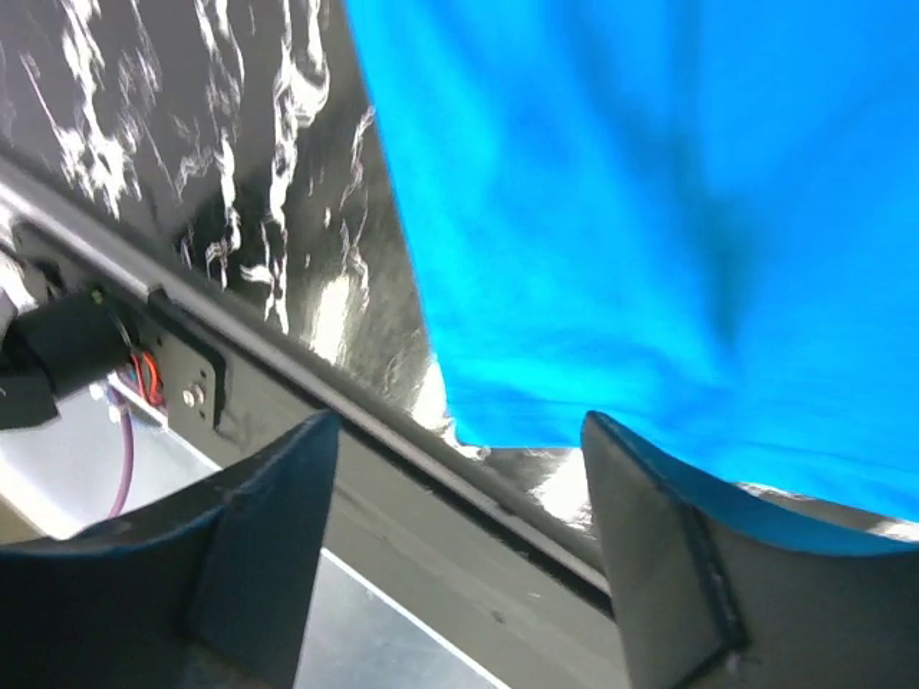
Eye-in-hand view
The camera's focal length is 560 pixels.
Q: By how much should the gripper move forward to bring its tips level with the blue cloth @ (658, 194)? Answer in a sentence.
A: Depth-wise, along the approach, the blue cloth @ (658, 194) lies in front of the fingers by 7.6 centimeters.
Q: Is the blue cloth @ (658, 194) on the left or right of the gripper as seen in the photo? Answer in a sentence.
A: With respect to the fingers, the blue cloth @ (658, 194) is located on the right.
